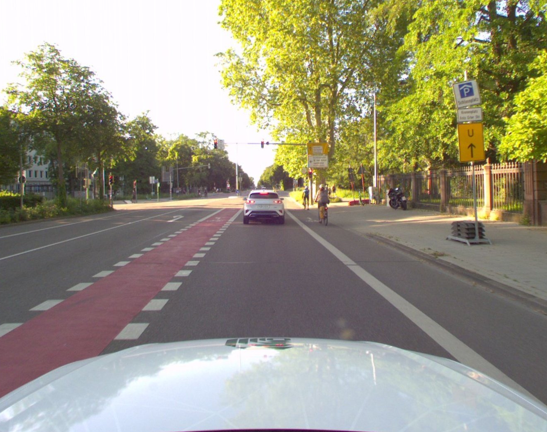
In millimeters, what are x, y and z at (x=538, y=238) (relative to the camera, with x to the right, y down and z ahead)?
(6344, 506, 10050)

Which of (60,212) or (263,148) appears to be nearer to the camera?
(60,212)

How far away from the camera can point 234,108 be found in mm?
34426

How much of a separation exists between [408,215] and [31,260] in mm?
15200

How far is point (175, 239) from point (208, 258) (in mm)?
3736

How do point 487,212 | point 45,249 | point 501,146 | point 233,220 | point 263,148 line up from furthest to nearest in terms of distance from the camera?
1. point 263,148
2. point 233,220
3. point 487,212
4. point 501,146
5. point 45,249

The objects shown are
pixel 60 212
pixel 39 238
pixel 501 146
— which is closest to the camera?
pixel 501 146

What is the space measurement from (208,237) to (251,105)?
2648 centimetres

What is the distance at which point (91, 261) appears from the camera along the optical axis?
8735mm

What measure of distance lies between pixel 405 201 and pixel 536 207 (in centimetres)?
895

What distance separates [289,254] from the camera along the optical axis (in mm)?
9310

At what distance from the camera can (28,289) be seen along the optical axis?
6251 mm

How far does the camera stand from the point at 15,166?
2501 cm

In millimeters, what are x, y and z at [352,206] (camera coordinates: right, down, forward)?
(5263, -659, 27559)

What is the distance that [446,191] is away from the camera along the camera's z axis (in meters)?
18.8

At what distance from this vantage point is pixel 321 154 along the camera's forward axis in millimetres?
35143

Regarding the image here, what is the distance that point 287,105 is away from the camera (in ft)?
121

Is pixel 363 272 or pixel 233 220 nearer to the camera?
pixel 363 272

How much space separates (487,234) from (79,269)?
33.7 feet

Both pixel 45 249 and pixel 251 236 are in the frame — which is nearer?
pixel 45 249

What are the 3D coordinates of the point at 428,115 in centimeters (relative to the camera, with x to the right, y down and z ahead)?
(749, -488, 1967)

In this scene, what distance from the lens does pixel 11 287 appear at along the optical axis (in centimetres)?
638

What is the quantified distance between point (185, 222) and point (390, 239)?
33.2ft
